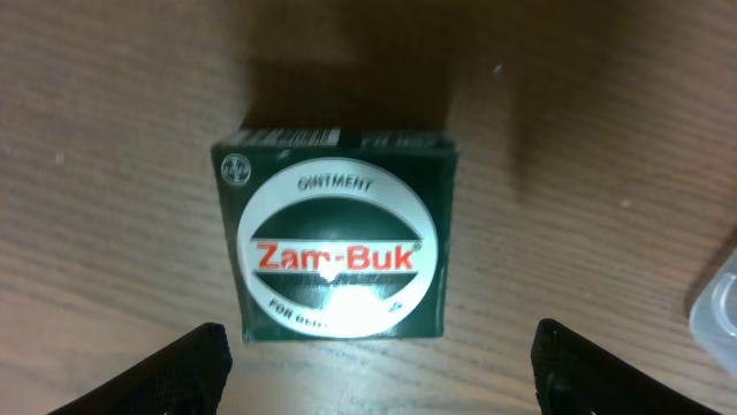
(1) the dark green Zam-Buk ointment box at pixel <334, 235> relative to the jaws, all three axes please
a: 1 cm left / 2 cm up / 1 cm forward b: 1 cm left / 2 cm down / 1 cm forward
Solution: a
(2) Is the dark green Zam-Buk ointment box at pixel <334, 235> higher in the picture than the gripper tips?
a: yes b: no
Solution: a
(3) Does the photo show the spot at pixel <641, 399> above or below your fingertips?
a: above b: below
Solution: b
